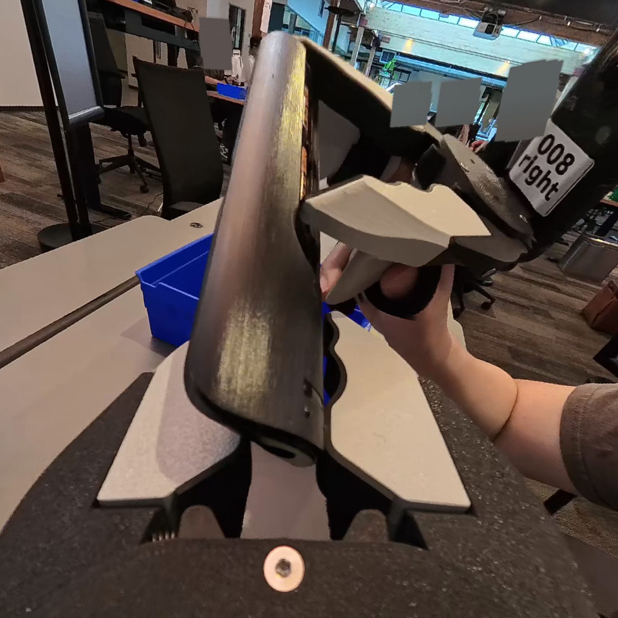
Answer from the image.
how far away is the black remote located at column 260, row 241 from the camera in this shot About 7.9cm from the camera.
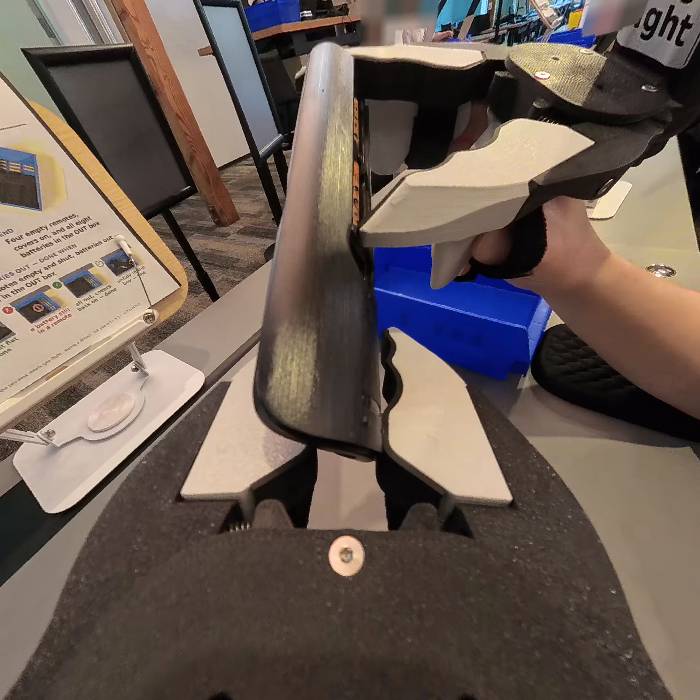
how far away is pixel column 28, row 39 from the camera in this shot About 247.0cm from the camera.
